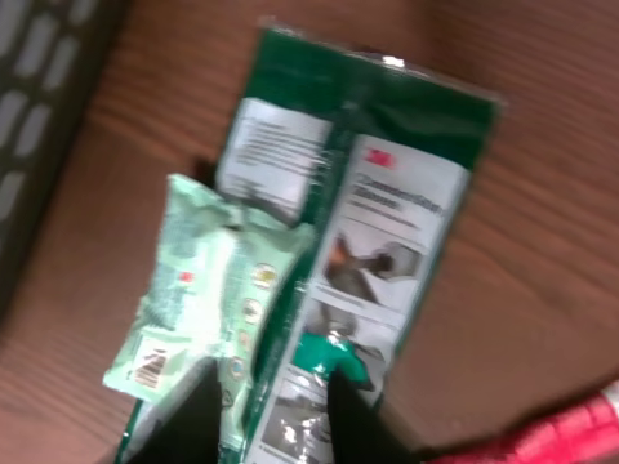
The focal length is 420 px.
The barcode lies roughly fifteen centimetres from the fingertips.
